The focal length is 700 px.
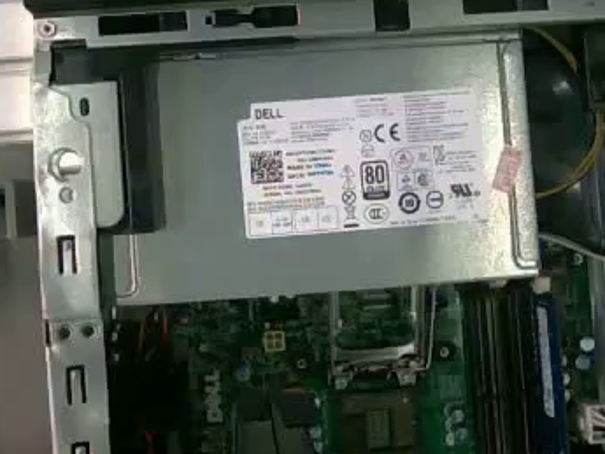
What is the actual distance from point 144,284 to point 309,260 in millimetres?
52

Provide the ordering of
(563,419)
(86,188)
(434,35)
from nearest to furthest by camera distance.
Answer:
(86,188)
(434,35)
(563,419)

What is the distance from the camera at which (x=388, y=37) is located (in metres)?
0.219

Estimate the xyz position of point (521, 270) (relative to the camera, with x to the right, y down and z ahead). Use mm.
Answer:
(69, 13, 232)

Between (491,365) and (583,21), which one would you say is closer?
(583,21)

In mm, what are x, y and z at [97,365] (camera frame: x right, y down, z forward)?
(-60, 41, 204)

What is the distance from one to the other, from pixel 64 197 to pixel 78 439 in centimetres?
7.0

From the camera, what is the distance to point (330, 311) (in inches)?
14.44

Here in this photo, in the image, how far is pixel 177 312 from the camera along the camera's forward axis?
1.175 ft

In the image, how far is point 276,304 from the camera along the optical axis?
14.24 inches

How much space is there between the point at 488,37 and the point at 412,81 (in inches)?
1.13

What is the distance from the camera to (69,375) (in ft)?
0.661

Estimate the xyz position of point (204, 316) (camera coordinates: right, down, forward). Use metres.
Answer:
(-0.051, 0.045, 0.359)

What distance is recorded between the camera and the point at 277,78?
21.8cm

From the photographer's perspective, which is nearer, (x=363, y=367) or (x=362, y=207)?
(x=362, y=207)

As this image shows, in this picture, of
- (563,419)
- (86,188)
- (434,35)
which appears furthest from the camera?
(563,419)

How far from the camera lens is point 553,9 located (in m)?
0.219

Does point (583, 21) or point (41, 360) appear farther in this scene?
point (41, 360)

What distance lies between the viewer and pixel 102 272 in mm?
206

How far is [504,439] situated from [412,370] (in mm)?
57

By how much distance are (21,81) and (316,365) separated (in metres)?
0.217

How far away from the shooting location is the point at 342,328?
36.9 centimetres

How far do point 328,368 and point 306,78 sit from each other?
18.8 cm
